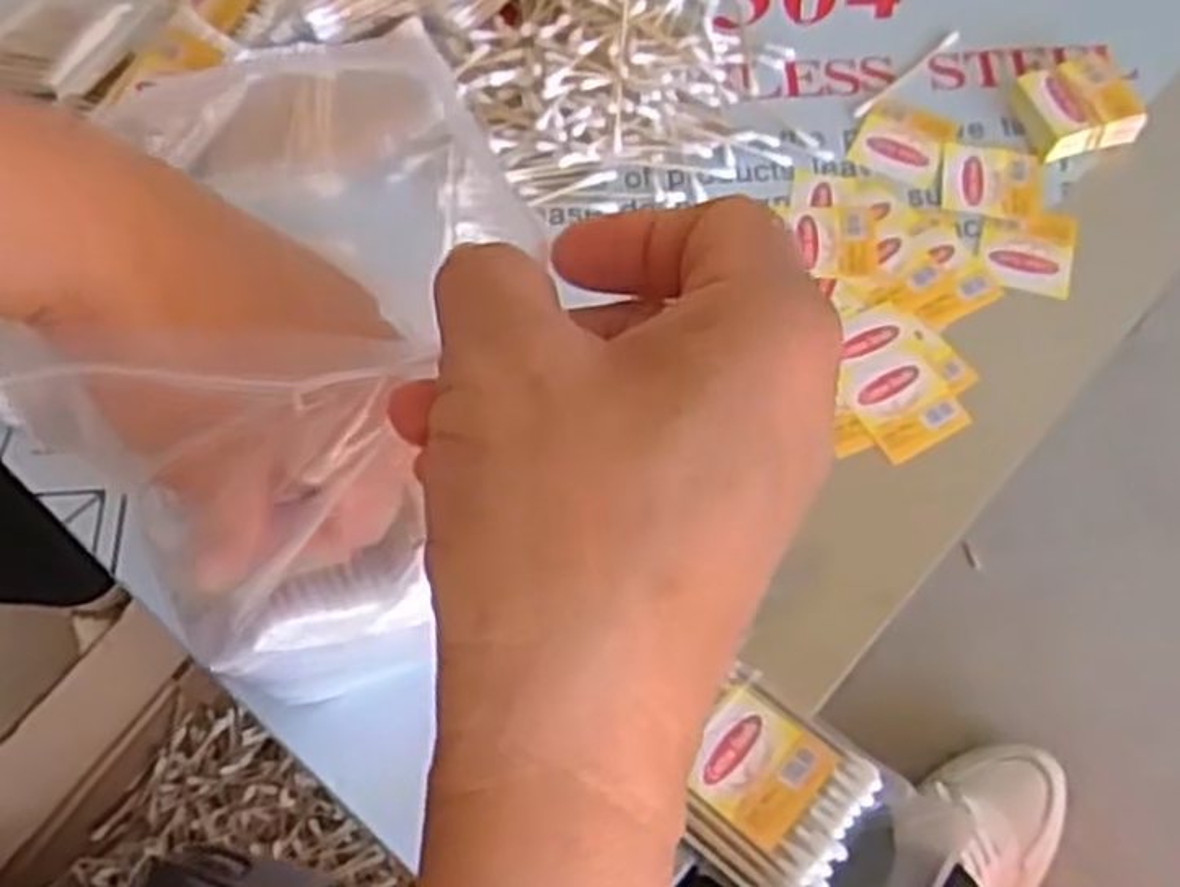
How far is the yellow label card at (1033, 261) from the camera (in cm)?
51.2
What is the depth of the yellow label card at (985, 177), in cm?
52.8
